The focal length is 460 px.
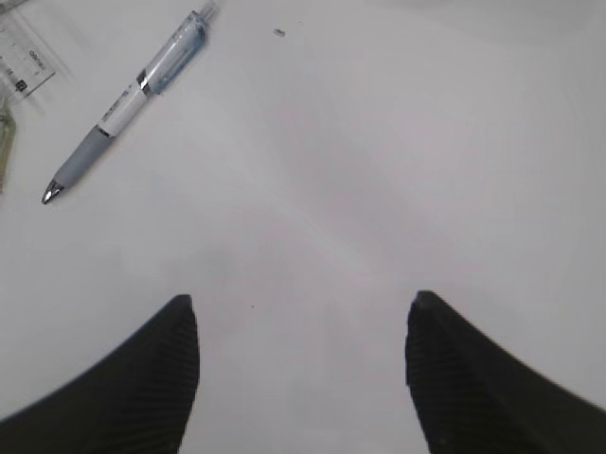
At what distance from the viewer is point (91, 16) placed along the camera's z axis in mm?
263

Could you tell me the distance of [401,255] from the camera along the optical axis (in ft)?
0.927

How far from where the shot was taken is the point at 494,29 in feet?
0.884

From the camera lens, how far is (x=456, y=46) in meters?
0.270

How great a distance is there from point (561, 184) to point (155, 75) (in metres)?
0.244

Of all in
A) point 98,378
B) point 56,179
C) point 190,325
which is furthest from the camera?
point 56,179

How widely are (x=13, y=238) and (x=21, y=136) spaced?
60mm

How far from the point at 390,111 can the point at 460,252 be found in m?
0.095

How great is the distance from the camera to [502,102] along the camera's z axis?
274mm

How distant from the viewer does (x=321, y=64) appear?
26.9cm

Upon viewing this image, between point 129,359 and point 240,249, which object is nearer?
point 129,359

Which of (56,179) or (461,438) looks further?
(56,179)

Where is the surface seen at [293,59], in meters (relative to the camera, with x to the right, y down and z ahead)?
(-0.007, -0.087, 0.268)

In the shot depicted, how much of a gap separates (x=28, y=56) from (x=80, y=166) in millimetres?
69

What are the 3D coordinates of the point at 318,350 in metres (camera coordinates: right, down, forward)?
(0.008, 0.088, 0.289)

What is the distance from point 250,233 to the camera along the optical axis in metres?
0.279

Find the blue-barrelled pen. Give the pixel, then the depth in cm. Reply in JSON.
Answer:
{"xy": [128, 99], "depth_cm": 26.0}

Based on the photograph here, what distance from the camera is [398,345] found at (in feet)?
0.949
